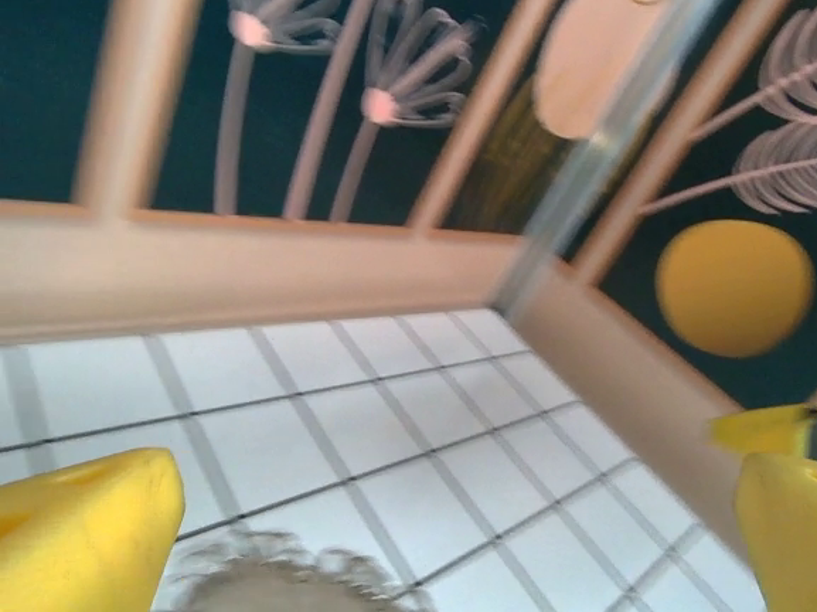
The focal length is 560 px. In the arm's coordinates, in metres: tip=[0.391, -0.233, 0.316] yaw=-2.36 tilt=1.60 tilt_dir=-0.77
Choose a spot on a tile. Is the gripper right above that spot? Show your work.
Tile: pixel (95, 384)
Going straight down, the gripper lands: below the image
Offset right in the image ≈ -0.167 m
Offset up in the image ≈ 0.286 m
Image right, in the arm's axes = (cos(yaw), sin(yaw)) = (cos(-2.36), sin(-2.36)) = (-0.710, -0.704)
Image up, in the arm's axes = (-sin(yaw), cos(yaw)) = (0.704, -0.710)
Move = offset right · image right + offset up · image up = -0.167 · (-0.710, -0.704) + 0.286 · (0.704, -0.710) = (0.320, -0.085) m
Goal = tip + move = (0.391, -0.233) + (0.320, -0.085) = (0.711, -0.318) m
Distance to move = √(0.320² + (-0.085)²) = 0.331 m
Lined up (within 0.02 m)? 0.331 ≥ 0.02, so no
